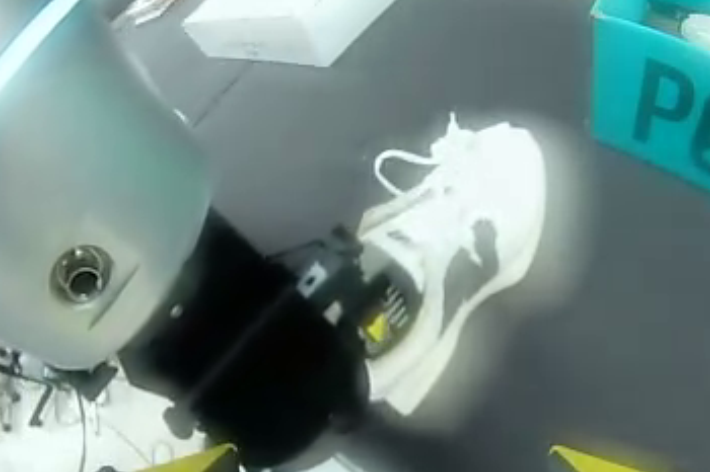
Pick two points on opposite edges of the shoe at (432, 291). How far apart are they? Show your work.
Physical size ≈ 23.4 cm
Endpoints: (397, 410), (480, 130)
Apparent size = √((480 - 397)² + (410 - 130)²) = 292 px
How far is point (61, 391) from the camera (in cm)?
165.0
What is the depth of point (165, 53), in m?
0.837
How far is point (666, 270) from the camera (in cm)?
32.9
